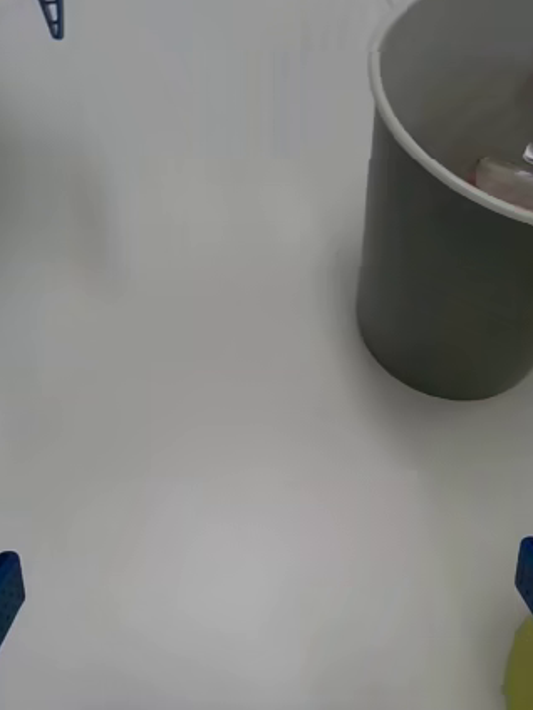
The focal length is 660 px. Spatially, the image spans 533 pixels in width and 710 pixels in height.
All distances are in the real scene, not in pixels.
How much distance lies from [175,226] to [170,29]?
0.276 meters

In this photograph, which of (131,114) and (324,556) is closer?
(324,556)

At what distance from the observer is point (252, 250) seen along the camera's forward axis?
0.574m

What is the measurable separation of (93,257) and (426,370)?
0.962 ft

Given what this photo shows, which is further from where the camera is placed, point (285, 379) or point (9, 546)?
point (285, 379)

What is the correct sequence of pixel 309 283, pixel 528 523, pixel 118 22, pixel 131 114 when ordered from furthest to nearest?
pixel 118 22 > pixel 131 114 > pixel 309 283 > pixel 528 523

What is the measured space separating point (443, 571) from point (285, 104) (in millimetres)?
467

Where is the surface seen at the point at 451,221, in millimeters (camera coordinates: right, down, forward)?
(93, -67, 333)

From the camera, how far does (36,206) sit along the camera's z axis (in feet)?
1.934

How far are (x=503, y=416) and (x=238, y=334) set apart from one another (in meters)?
0.216

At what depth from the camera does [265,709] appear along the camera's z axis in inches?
15.61

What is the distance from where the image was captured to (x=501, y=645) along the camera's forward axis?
42.2 cm

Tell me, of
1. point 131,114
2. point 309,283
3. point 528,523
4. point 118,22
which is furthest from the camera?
point 118,22

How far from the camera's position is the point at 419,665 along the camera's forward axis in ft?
1.357

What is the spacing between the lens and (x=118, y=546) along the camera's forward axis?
1.451 feet

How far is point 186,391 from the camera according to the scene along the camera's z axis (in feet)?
1.654

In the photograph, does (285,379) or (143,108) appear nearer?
(285,379)

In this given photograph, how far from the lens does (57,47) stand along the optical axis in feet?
2.291

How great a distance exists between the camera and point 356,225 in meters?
0.592

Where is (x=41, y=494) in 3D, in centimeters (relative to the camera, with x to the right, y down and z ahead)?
(-15.8, 9.8, 45.7)

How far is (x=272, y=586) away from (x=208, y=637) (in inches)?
2.05

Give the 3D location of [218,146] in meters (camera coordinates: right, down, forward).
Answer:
(-0.046, -0.198, 0.634)

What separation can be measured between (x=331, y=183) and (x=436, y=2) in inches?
9.21
